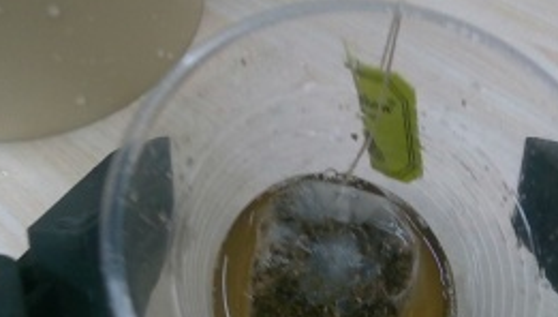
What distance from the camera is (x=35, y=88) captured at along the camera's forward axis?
0.478 ft

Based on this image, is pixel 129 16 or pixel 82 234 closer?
pixel 82 234

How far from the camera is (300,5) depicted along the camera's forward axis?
0.202 metres

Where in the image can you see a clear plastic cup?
(488,191)

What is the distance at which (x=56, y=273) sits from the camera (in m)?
0.066

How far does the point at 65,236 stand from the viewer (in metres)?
0.064

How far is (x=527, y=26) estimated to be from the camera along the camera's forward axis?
198mm

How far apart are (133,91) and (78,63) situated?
0.091 feet

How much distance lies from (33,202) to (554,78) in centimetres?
20.3

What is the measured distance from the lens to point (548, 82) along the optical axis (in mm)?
182

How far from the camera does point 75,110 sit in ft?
0.529

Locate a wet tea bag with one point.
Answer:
(332,285)

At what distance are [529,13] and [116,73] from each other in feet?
0.586

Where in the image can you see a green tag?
(390, 123)

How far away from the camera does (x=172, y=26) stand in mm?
169

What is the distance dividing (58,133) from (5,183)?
23 mm

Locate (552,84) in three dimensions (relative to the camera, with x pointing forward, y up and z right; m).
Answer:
(0.182, 0.030, 0.112)

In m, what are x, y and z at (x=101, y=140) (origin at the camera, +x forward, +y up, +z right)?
(0.169, 0.007, -0.063)
